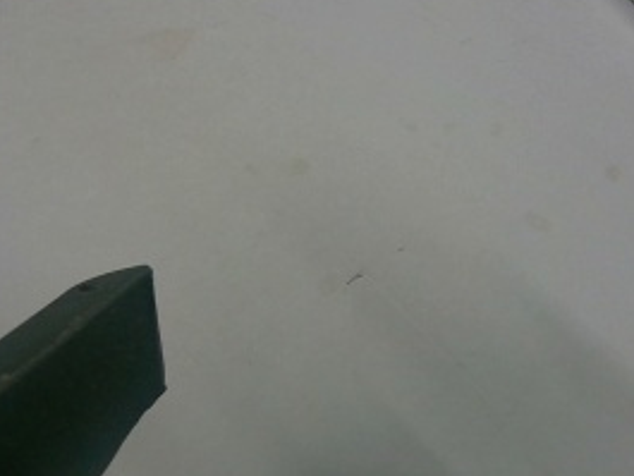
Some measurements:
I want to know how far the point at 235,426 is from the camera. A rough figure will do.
6 in
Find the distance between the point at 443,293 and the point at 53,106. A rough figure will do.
6 in
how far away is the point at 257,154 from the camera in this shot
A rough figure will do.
8 in
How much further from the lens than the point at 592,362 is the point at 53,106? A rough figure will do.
2 in
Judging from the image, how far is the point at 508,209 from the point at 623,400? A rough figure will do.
3 in
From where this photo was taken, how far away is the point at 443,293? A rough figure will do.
7 in
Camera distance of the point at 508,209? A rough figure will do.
7 in
